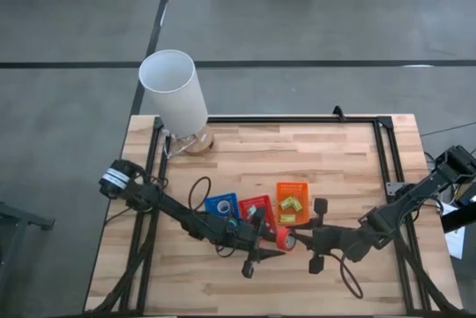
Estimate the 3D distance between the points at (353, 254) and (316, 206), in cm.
15.1
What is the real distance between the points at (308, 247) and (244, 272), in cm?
16.7
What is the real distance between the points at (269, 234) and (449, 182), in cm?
44.6
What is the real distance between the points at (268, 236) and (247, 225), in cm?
7.9
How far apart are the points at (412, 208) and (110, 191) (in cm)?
70.6
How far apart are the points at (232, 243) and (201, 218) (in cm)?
10.5
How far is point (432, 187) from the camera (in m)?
0.64
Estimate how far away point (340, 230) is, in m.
0.68
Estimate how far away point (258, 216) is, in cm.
76.1
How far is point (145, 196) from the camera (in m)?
0.67
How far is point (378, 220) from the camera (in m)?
0.66
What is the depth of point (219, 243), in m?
0.75
